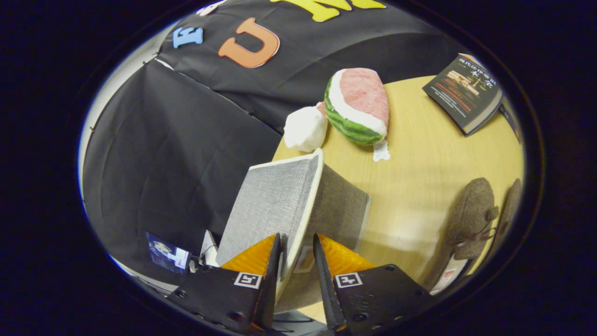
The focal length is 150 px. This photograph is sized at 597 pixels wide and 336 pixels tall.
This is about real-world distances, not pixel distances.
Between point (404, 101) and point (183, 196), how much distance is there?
4.116 ft

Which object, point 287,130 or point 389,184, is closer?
point 389,184

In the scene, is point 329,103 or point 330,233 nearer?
point 330,233

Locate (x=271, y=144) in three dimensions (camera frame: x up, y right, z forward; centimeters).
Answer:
(20.4, -21.4, 100.8)

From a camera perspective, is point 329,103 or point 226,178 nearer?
point 329,103

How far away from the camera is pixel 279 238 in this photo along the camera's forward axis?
0.419ft

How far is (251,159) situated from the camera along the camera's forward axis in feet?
3.14

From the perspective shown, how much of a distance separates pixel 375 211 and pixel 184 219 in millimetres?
1146

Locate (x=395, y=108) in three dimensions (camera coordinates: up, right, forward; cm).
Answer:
(19.9, 26.0, 32.8)

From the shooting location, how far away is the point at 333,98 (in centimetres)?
29.7

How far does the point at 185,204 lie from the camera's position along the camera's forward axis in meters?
0.77

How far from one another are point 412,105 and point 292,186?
406mm

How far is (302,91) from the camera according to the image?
65.1 centimetres

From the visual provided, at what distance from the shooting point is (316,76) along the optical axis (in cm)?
54.0

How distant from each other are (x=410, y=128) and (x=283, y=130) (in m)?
0.87

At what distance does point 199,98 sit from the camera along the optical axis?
0.68 meters

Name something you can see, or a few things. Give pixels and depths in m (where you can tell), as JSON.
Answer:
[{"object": "grey fabric lid", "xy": [275, 200], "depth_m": 0.173}, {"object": "storage box", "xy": [343, 210], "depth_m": 0.189}, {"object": "table", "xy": [419, 158], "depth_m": 0.230}, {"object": "brown felt shoes", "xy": [471, 217]}]

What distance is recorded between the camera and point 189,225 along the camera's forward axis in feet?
2.57
